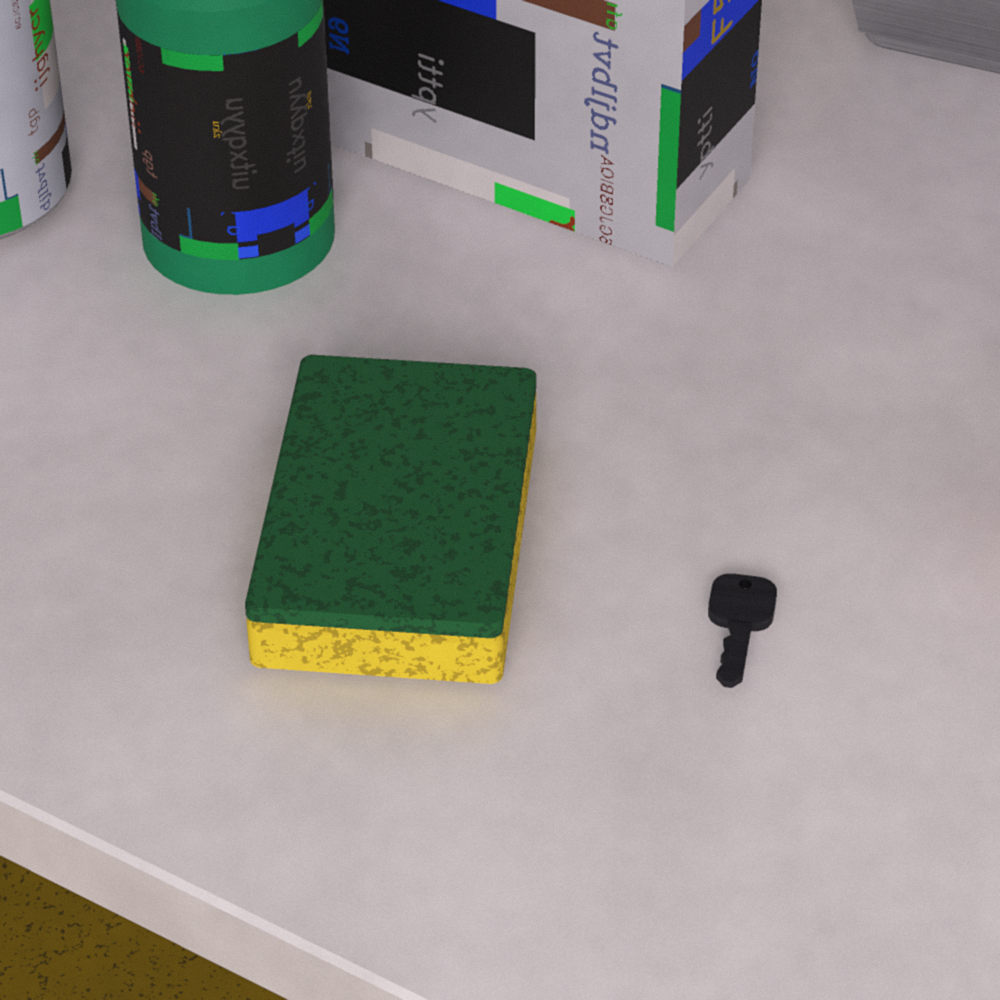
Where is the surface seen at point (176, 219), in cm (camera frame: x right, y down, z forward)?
(-10.7, -9.3, 96.6)

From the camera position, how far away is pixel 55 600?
2.876 feet

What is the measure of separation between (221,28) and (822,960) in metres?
0.346

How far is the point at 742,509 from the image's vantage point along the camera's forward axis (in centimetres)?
90.5

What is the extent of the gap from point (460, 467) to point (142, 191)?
17.0 cm

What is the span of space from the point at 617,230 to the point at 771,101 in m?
0.105

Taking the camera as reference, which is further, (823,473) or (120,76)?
(120,76)

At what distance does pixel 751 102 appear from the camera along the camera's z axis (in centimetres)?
100.1

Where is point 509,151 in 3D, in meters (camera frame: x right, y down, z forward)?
(0.003, -0.119, 0.999)

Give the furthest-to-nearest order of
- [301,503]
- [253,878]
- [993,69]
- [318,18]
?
1. [993,69]
2. [318,18]
3. [301,503]
4. [253,878]

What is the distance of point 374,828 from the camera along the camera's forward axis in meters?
0.811

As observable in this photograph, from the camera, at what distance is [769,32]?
1095mm

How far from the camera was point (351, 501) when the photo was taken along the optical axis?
87.0cm

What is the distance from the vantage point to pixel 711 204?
1003mm

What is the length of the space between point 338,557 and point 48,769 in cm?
10.3

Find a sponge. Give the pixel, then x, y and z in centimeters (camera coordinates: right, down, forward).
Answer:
(395, 520), at (-3.1, 0.6, 86.4)

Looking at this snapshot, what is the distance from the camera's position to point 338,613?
83.6cm

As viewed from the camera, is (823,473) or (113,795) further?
(823,473)
